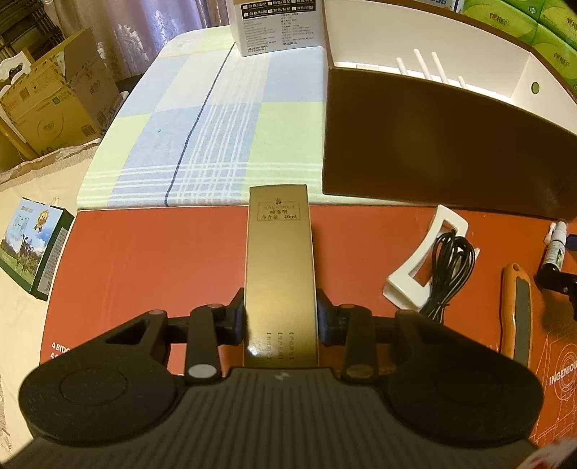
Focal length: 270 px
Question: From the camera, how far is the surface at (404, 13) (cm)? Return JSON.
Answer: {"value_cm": 24}

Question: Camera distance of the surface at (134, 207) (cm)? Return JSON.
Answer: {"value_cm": 24}

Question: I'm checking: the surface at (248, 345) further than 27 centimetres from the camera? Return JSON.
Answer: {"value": false}

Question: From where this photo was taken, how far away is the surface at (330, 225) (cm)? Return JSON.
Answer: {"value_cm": 22}

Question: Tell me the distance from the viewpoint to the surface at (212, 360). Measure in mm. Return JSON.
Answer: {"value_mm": 66}

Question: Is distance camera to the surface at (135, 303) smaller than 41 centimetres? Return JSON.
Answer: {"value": true}

